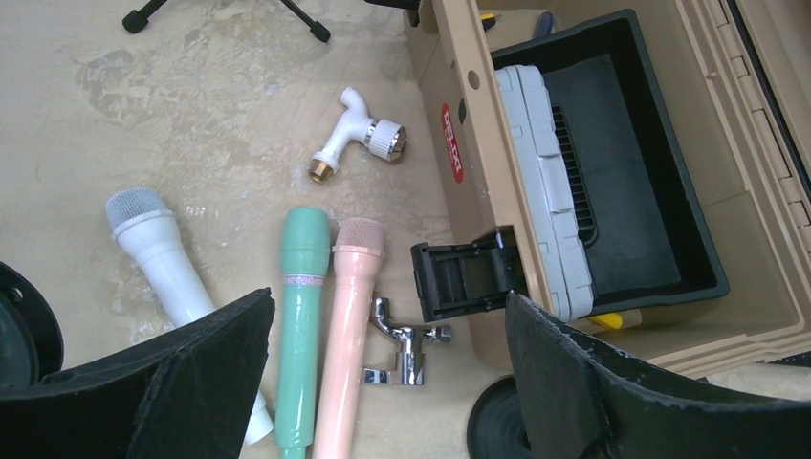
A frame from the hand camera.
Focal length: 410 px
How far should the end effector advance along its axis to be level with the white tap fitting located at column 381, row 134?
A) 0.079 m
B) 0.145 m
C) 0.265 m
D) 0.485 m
C)
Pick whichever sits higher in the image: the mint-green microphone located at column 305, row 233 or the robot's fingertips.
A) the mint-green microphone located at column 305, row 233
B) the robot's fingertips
A)
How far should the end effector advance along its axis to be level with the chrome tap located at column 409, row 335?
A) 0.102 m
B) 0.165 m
A)
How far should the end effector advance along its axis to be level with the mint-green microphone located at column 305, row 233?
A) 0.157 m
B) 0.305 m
A)
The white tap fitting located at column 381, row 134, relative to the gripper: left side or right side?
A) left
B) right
A)
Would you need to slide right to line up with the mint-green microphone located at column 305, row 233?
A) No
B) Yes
A)
